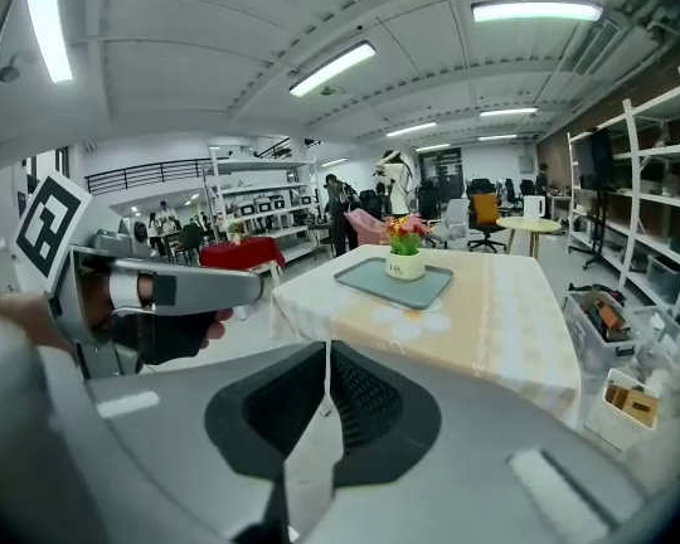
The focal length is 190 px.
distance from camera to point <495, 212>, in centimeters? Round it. 249
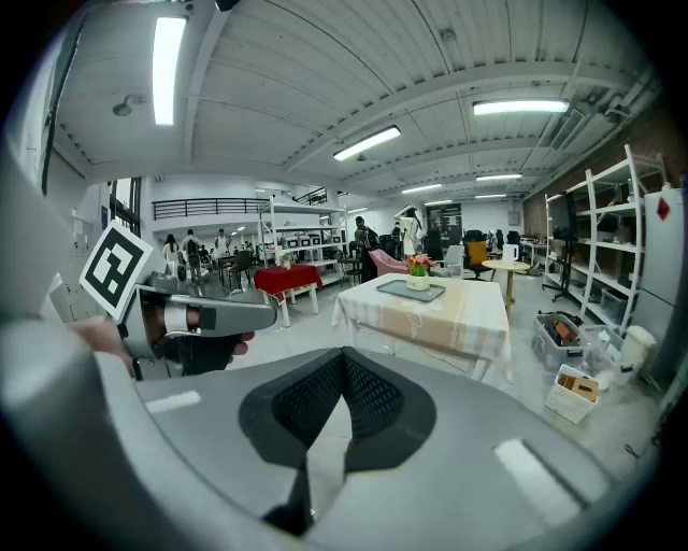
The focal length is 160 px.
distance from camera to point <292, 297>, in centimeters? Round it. 300
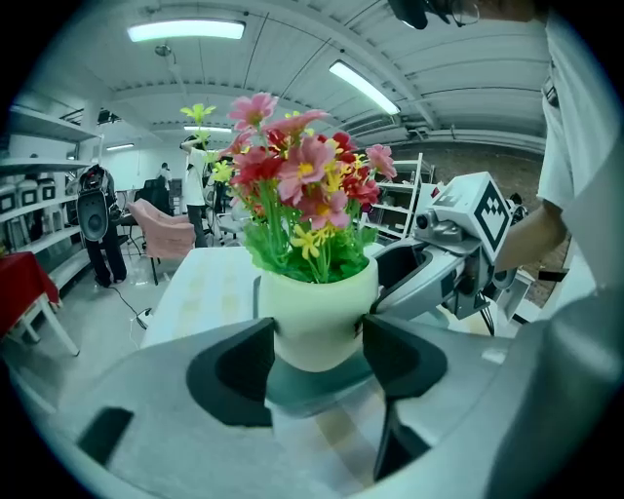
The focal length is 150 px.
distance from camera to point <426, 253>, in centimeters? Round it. 13
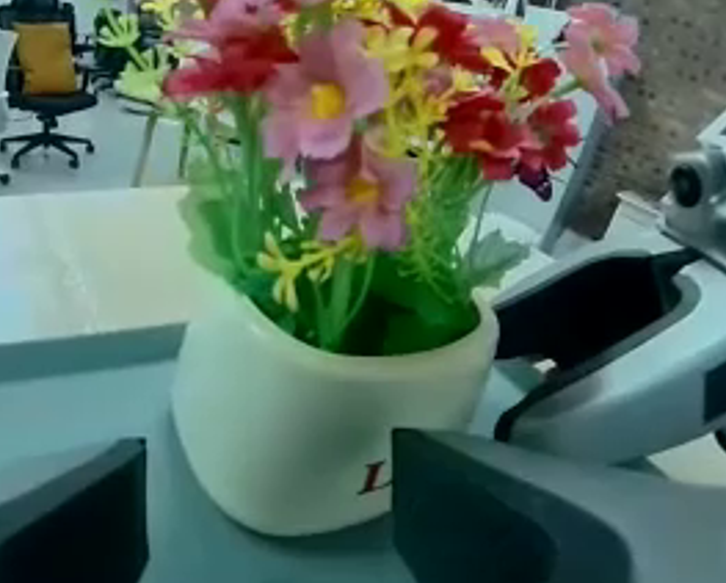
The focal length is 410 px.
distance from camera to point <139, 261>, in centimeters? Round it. 26
